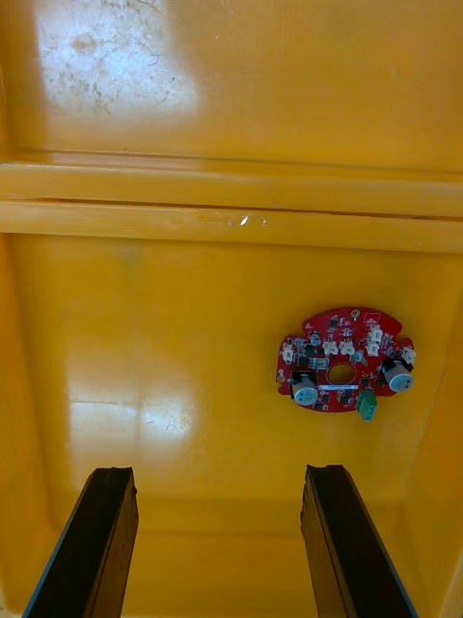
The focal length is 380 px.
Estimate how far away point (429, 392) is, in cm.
28.0
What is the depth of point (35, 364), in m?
0.272
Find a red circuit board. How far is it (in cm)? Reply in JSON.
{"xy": [356, 331], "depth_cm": 24.7}
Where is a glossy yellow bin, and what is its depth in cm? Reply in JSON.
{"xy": [159, 213], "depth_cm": 17.3}
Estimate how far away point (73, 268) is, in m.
0.246
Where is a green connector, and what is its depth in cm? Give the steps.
Location: (367, 404)
Opposite edges: (366, 389), (366, 420)
Span in the image = 420 - 389 = 31 px
Physical span: about 2.1 cm
Depth = focal length * physical span / span in the image = 380 * 2.1 / 31 = 25.7 cm
